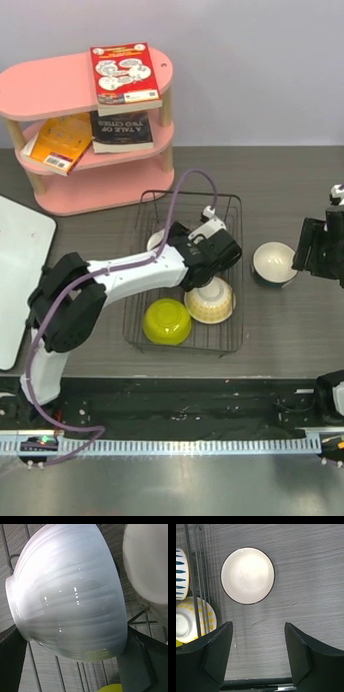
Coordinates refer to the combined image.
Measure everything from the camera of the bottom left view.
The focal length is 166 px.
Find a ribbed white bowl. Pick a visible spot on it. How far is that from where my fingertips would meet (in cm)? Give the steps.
Where the fingertips would meet: pixel (72, 622), depth ≈ 14.9 cm
Ribbed white bowl: pixel (68, 593), depth ≈ 8.6 cm
Ahead = object depth − fingertip depth = 8.6 − 14.9 = -6.3 cm
Right of the fingertips ≈ -0.1 cm
Down from the fingertips ≈ -2.3 cm
Straight-line distance = √(ahead² + right² + down²) = √((-6.3)² + (-0.1)² + (-2.3)²) = 6.7 cm
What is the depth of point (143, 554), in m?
0.09
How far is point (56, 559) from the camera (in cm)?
8.8
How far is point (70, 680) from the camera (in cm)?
26.7
